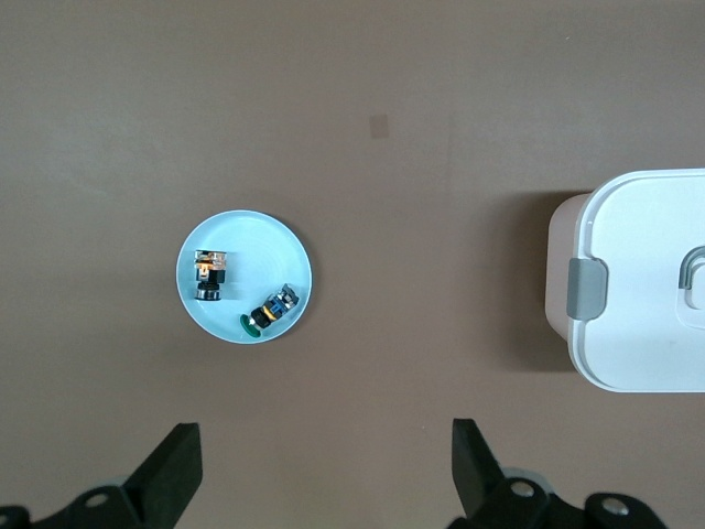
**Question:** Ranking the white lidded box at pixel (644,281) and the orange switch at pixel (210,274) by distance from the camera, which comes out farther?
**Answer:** The orange switch sits farther back.

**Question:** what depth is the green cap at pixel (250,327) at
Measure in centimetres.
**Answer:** Approximately 58.5 centimetres.

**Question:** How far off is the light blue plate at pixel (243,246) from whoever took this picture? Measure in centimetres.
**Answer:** About 59.3 centimetres.

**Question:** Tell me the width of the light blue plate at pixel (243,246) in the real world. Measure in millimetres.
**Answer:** I'd say 187 millimetres.

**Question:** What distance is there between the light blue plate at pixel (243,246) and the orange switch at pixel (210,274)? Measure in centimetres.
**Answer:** That's roughly 6.1 centimetres.

